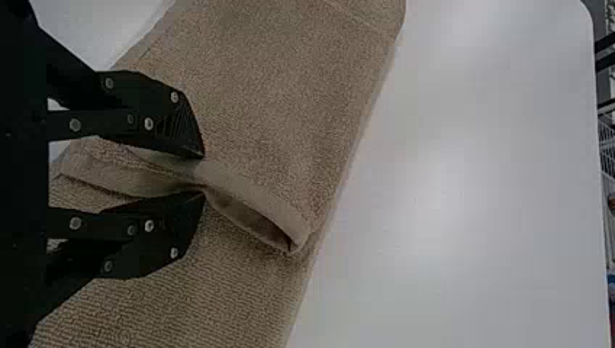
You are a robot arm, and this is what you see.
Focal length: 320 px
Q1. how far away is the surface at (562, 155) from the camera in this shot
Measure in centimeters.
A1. 38.5

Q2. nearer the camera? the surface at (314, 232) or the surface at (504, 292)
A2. surface at (314, 232)

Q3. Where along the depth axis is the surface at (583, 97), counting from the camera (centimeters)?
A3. 44.8

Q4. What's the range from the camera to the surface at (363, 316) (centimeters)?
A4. 22.6

